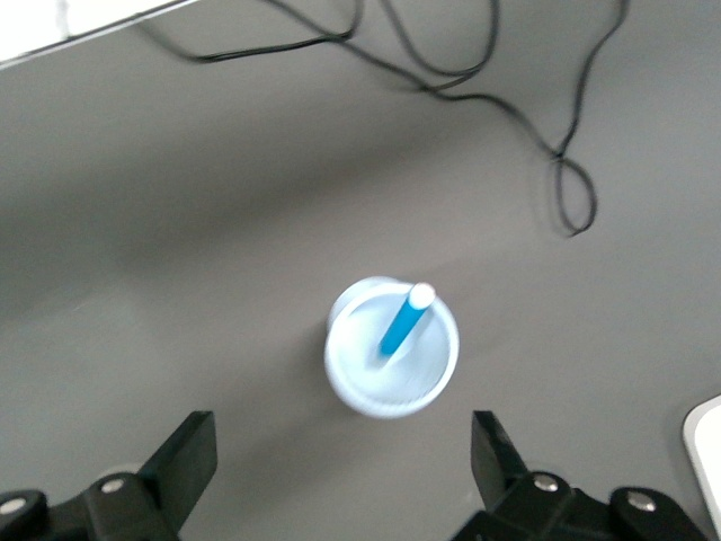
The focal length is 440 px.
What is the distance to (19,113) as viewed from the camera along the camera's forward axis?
1.154ft

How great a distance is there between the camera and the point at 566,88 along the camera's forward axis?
410mm

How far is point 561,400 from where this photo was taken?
1.386ft

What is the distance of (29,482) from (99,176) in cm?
26.4

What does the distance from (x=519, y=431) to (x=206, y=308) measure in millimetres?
314

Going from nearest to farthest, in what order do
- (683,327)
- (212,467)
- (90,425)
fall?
(212,467) → (90,425) → (683,327)

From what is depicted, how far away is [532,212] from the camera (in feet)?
1.347

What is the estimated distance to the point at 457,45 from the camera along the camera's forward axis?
39.5 cm

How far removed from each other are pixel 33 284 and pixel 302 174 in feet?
0.793

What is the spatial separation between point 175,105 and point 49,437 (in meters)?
0.300

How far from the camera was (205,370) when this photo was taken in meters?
0.378

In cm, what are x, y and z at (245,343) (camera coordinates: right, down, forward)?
(-10.4, 6.2, 38.2)

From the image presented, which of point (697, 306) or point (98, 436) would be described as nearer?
point (98, 436)

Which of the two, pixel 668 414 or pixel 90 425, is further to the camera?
pixel 668 414

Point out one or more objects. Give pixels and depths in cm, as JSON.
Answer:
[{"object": "cup", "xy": [362, 388], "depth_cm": 33.2}]

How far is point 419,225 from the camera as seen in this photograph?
397 millimetres

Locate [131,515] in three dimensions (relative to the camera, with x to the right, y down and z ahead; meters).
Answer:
(-0.048, 0.051, 0.090)

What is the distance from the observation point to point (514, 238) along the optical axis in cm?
40.9
